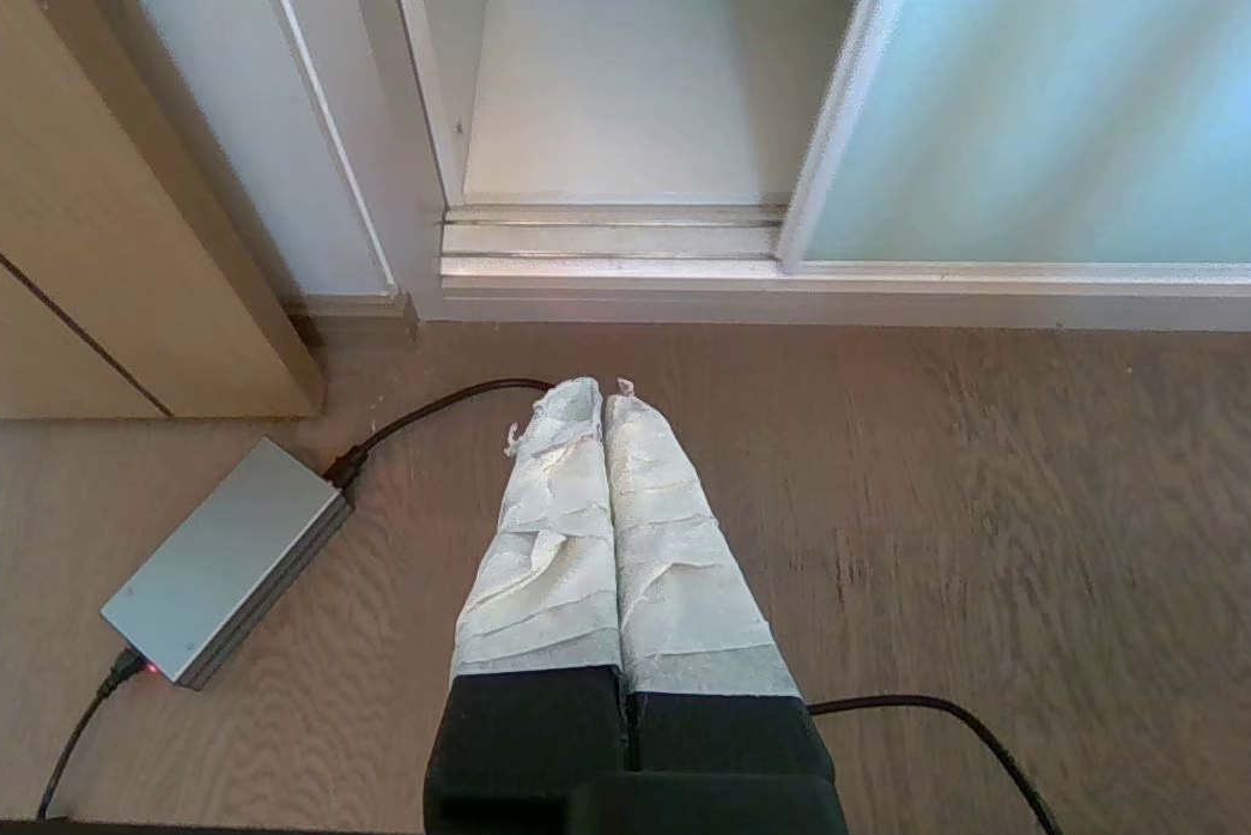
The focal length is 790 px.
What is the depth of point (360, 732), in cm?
68.9
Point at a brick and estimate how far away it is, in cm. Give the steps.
Pixel: (225, 563)
Edges: (142, 658), (310, 470)
Span in the image = sqrt((310 - 142)^2 + (658 - 470)^2) = 252 px
Physical span: about 21.4 cm
Depth = focal length * physical span / span in the image = 790 * 21.4 / 252 = 67.1 cm
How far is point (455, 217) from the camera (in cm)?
83.5
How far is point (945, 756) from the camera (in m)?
0.654
